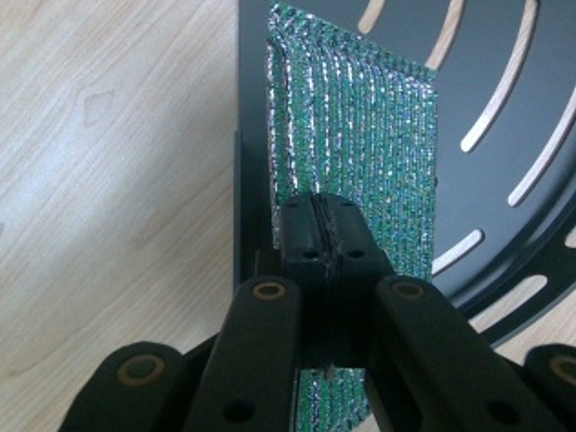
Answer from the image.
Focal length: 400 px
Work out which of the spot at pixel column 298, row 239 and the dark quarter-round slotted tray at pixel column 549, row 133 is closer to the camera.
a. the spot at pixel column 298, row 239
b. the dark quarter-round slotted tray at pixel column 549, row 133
a. the spot at pixel column 298, row 239
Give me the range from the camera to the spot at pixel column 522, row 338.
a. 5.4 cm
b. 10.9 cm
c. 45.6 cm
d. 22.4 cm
d. 22.4 cm
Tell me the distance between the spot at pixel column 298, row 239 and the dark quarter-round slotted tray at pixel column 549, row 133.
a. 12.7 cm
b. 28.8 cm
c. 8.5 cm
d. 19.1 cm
d. 19.1 cm
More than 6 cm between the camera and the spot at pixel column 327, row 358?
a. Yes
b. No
a. Yes
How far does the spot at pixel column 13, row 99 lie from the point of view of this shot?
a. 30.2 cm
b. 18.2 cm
b. 18.2 cm
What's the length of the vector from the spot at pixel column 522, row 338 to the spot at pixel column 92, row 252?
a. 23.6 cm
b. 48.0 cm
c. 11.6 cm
a. 23.6 cm
